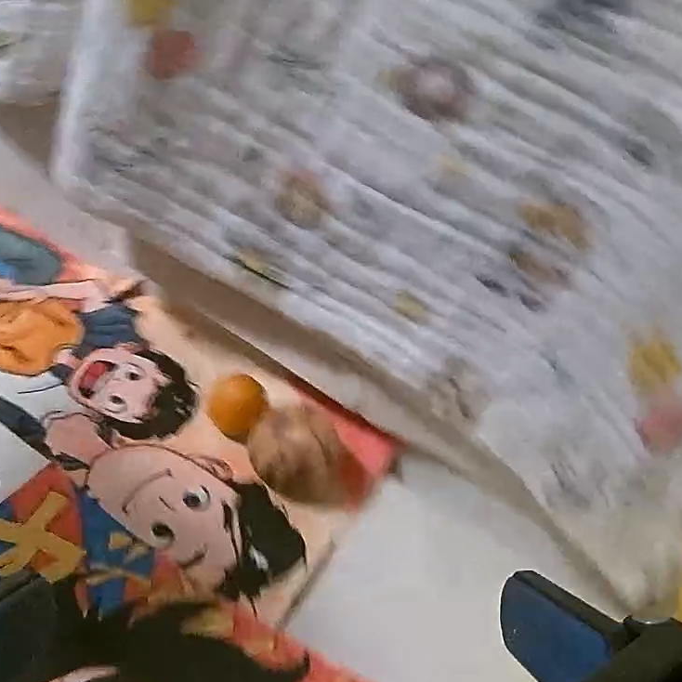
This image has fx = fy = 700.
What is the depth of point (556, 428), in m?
0.33
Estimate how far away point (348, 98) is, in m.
0.31
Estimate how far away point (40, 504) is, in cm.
32.4
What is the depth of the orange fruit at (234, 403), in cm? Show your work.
Real span ≈ 3.5 cm
Edges: (217, 426), (254, 378)
Span in the image = √((254 - 217)² + (426 - 378)²) = 61 px
Depth = focal length · real span / span in the image = 700 · 3.5 / 61 = 40.2 cm
